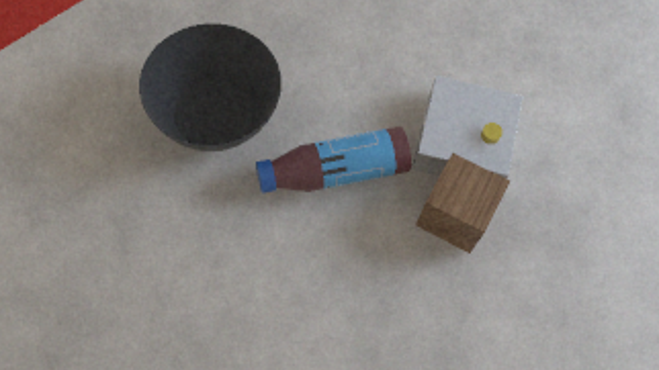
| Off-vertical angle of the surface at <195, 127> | 89° |
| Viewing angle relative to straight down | 24° |
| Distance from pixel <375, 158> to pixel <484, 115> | 11.6cm |
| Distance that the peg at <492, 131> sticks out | 0.9cm |
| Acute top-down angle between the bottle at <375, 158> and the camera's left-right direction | 14° |
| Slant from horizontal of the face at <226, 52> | 65° |
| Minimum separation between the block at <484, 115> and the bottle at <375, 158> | 0.8cm |
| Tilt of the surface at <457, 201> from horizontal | 0° |
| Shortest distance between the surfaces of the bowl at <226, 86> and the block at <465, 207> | 15.7cm |
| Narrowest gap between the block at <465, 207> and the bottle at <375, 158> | 2.7cm |
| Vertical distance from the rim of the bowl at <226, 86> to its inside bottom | 5.9cm |
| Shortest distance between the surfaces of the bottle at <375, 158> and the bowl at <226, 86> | 2.0cm |
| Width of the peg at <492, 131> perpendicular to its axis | 1.8cm |
